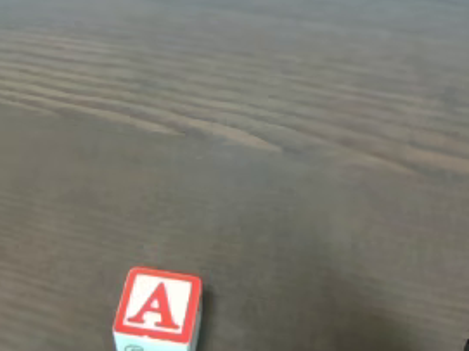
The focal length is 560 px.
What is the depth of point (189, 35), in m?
0.40
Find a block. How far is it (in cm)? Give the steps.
Pixel: (156, 329)
Edges: (115, 313), (197, 329)
Size in pixels = √((197 − 115)² + (329 − 313)²) = 84 px
Actual size ≈ 3.2 cm
Distance from the camera = focal length × actual size / size in pixels = 560 × 3.2 / 84 = 21.3 cm
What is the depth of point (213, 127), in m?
0.34
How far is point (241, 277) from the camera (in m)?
0.26
